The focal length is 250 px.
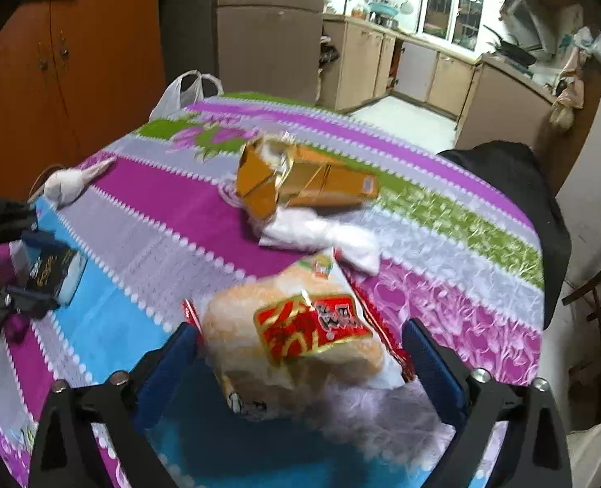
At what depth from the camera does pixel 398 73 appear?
2.248 metres

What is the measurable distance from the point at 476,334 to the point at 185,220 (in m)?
0.229

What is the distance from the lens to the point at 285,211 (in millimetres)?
158

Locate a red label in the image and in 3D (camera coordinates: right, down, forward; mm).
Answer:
(298, 337), at (-1, 33, 85)

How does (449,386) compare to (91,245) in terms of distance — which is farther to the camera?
(91,245)

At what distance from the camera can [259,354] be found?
83 millimetres

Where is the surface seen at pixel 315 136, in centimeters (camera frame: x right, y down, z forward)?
(1.7, -13.1, 28.4)

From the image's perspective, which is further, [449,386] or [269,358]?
[269,358]

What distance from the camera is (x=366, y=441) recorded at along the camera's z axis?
0.091 meters

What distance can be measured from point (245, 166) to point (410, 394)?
0.160m

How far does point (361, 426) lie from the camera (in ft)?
0.318

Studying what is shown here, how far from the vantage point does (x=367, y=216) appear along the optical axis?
0.194m

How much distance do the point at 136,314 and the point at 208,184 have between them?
13.1 centimetres

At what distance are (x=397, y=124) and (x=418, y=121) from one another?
0.353 m

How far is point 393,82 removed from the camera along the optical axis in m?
2.341

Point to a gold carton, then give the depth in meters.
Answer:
(298,182), 0.147 meters

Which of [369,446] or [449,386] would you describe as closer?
[449,386]

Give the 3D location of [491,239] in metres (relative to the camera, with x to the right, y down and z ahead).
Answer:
(0.182, -0.006, 0.189)

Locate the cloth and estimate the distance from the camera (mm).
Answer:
(175,227), 178 mm

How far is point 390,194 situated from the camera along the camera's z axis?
21.5 centimetres
